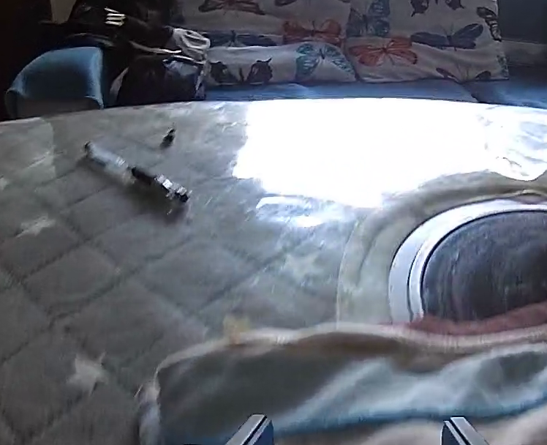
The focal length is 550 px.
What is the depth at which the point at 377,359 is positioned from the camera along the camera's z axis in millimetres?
219

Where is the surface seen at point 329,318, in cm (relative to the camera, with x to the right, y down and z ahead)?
(2.7, 4.7, 26.5)

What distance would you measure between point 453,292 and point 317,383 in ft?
0.386

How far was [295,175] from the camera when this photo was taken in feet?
1.337

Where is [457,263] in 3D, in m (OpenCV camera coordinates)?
(0.109, 0.023, 0.311)

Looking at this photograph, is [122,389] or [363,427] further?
[122,389]

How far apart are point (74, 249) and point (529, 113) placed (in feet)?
1.571

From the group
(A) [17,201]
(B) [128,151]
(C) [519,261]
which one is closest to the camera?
(C) [519,261]

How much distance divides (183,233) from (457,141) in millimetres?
266

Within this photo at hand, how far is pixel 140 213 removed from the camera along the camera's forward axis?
0.366 meters

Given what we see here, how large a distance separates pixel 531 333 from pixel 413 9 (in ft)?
5.808

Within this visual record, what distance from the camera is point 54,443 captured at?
0.679ft

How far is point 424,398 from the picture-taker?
7.94 inches

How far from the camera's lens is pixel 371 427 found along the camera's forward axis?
186 millimetres

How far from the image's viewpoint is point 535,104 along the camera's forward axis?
1.633 metres

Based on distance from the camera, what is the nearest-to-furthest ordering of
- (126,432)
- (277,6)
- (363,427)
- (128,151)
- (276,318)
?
(363,427) → (126,432) → (276,318) → (128,151) → (277,6)

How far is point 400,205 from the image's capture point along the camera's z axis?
1.204ft

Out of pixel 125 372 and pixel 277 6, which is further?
pixel 277 6

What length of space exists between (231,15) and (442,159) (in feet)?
4.942

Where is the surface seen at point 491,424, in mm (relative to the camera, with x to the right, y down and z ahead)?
(85, 79, 191)

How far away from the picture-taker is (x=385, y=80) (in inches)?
67.85

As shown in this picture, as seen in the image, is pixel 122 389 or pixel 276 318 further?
pixel 276 318

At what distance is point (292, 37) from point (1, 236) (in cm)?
156.8
